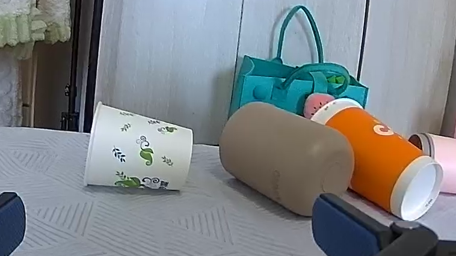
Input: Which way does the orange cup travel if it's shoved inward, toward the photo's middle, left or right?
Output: left
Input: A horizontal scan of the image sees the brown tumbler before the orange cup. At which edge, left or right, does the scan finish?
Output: right
